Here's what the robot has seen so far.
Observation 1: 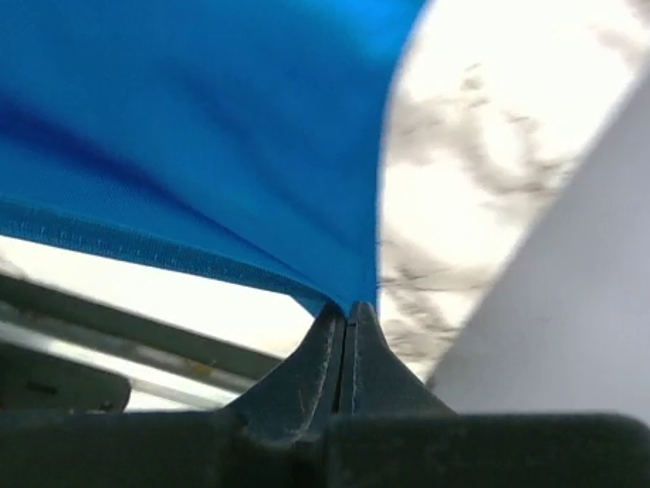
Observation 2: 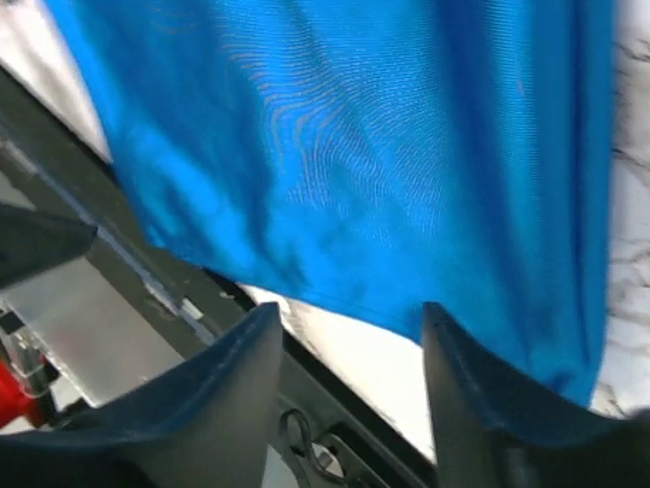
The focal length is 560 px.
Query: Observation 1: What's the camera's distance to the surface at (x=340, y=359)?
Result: 102mm.
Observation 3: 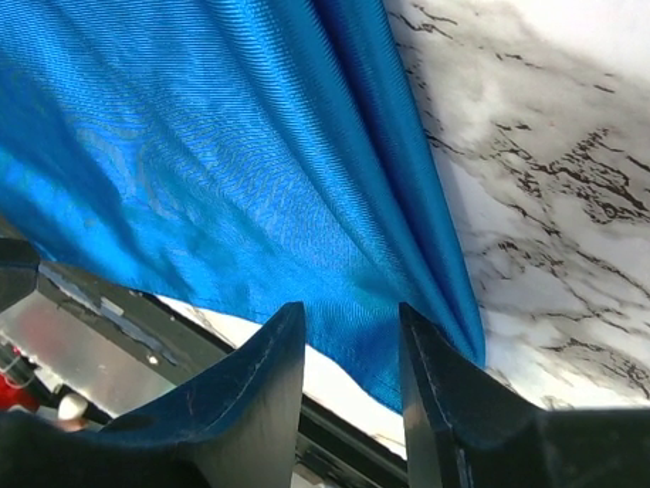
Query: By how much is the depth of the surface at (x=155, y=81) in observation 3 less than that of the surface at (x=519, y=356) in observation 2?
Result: 31mm.
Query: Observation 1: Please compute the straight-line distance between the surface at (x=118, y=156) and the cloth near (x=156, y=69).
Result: 45mm.
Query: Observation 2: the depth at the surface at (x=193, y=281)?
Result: 345mm.
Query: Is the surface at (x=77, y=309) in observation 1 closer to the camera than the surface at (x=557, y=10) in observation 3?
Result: No.
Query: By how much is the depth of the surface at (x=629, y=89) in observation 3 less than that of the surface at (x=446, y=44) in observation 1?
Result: 186mm.
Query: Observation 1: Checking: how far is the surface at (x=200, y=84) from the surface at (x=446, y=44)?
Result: 117mm.
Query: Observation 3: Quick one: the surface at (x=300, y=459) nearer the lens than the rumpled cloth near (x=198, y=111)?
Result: No.
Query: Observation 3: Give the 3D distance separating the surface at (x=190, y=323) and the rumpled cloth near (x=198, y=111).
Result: 175mm.
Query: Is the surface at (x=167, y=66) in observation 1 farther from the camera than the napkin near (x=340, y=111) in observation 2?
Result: Yes.
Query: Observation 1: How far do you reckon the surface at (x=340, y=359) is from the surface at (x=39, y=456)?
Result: 71mm.
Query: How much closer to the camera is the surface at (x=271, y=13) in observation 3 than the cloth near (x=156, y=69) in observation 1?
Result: 165mm.
